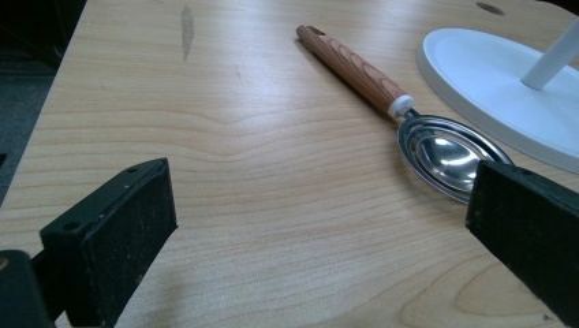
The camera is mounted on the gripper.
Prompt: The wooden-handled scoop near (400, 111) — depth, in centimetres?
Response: 19.3 cm.

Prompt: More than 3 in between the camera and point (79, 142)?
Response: Yep.

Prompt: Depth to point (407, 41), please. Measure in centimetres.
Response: 30.8 cm.

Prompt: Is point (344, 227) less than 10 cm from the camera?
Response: Nope.

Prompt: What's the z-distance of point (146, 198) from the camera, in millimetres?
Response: 75 mm.

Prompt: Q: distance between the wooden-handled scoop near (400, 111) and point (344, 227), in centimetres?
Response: 9.6 cm.

